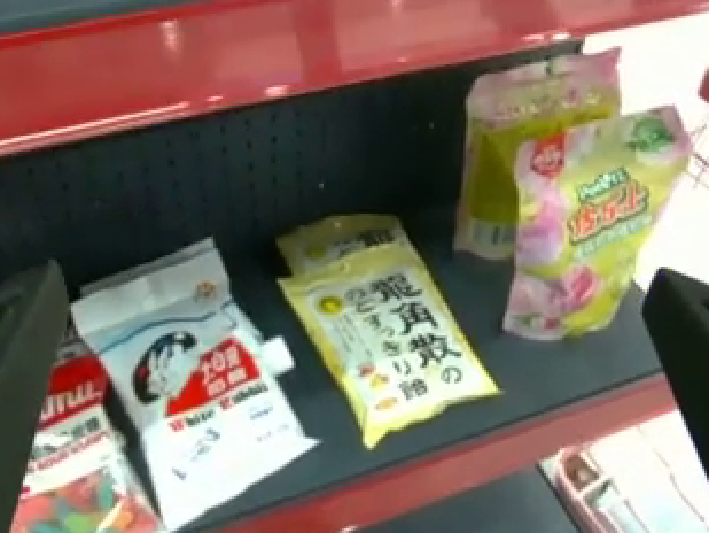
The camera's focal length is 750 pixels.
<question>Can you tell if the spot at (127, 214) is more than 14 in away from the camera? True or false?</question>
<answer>true</answer>
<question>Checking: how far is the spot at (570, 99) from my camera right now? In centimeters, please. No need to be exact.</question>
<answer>72 cm</answer>
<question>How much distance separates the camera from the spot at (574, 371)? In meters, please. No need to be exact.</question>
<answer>0.70 m</answer>
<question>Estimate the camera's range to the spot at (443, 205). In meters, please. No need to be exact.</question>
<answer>0.85 m</answer>
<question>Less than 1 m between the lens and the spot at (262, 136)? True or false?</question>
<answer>true</answer>
